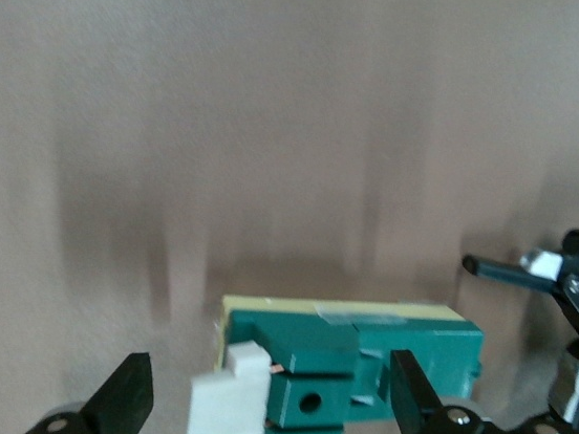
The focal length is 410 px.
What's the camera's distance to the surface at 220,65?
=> 0.162 m
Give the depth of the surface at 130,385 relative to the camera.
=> 0.133 m
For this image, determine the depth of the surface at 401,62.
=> 0.181 m
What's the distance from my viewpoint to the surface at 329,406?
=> 0.152 m
